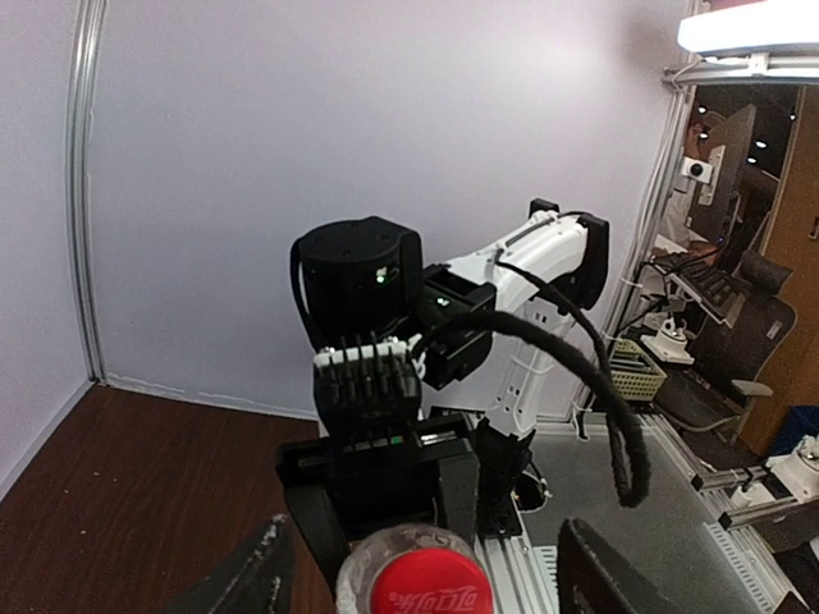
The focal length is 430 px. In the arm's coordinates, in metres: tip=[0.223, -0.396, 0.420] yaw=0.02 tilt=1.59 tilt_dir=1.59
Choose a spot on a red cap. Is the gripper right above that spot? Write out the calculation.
Red cap: at (430, 581)
Spot straight below the gripper: (420, 560)
Offset right in the image ≈ 0.002 m
Offset up in the image ≈ -0.005 m
Image right, in the arm's axes = (cos(yaw), sin(yaw)) = (cos(0.02), sin(0.02)) = (1.000, 0.020)
Image up, in the arm's axes = (-sin(yaw), cos(yaw)) = (-0.020, 1.000)
Move = offset right × image right + offset up × image up = 0.002 × (1.000, 0.020) + (-0.005) × (-0.020, 1.000) = (0.002, -0.005) m
Goal = tip + move = (0.223, -0.396) + (0.002, -0.005) = (0.225, -0.401) m
Length of the move = √(0.002² + (-0.005)²) = 0.005 m
Lined up (within 0.02 m)? 0.005 < 0.02, so yes
